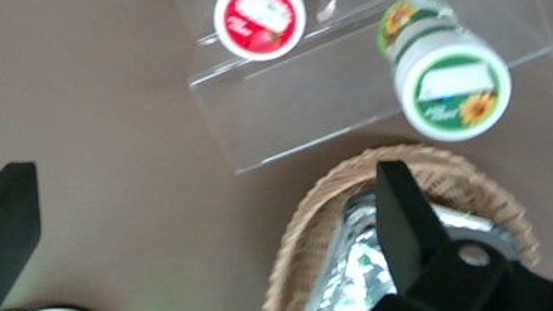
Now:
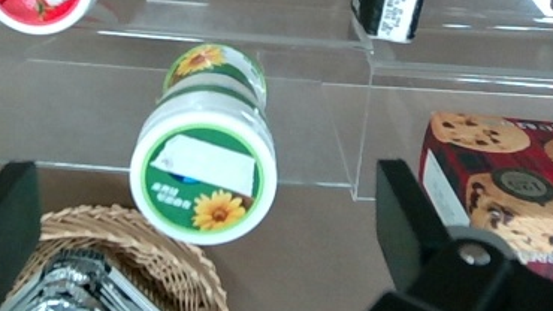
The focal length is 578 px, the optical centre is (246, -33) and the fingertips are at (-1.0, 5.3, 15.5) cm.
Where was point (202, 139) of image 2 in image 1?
[443, 68]
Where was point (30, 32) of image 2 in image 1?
[274, 56]
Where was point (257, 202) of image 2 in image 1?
[501, 88]
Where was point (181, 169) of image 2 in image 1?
[439, 93]
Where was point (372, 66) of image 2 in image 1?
out of view
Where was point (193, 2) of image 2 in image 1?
out of view
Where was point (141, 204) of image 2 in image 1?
[424, 127]
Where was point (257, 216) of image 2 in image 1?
[505, 97]
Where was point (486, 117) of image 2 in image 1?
out of view
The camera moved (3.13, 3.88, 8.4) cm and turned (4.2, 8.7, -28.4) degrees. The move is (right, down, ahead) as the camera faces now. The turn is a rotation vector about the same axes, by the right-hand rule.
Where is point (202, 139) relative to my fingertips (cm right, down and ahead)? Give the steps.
In image 1: (443, 68)
Lens distortion: small
Corrected for the turn = (443, 68) rotated by (-4.2, -8.7, 28.4) degrees = (275, 167)
Disparity in x = 275 - 202 = 73 px
Pixels from centre = 275 - 246 = 29 px
Depth = (focal length × move right - pixels from centre × move ahead) / disparity = (578 × 3.13 - 29 × 8.4) / 73 = (1809.14 - 243.6) / 73 = 1565.54 / 73 = 21.4 cm
Right of the camera = (x - centre x) × depth / focal length = (202 - 246) × 21.4 / 578 = -1.6 cm
Down from the camera = (y - centre y) × depth / focal length = (139 - (-33)) × 21.4 / 578 = 6.4 cm
From the fingertips = (right, down, depth) - fingertips = (-1.6, 6.4, 21.4) - (-1.0, 5.3, 15.5) = (-0.6, 1.1, 5.9) cm
Is that point where the fingertips would close? no
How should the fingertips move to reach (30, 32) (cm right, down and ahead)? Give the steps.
In image 1: (274, 56)
Lens distortion: small
Corrected for the turn = (274, 56) rotated by (-4.2, -8.7, 28.4) degrees = (132, 80)
Disparity in x = 132 - 30 = 102 px
Pixels from centre = 132 - 246 = -114 px
Depth = (focal length × move right - pixels from centre × move ahead) / disparity = (578 × 3.13 - (-114) × 8.4) / 102 = (1809.14 - (-957.6)) / 102 = 2766.74 / 102 = 27.1 cm
Right of the camera = (x - centre x) × depth / focal length = (30 - 246) × 27.1 / 578 = -10.1 cm
Down from the camera = (y - centre y) × depth / focal length = (32 - (-33)) × 27.1 / 578 = 3.0 cm
From the fingertips = (right, down, depth) - fingertips = (-10.1, 3.0, 27.1) - (-1.0, 5.3, 15.5) = (-9.1, -2.3, 11.6) cm
Is that point where the fingertips would close? no
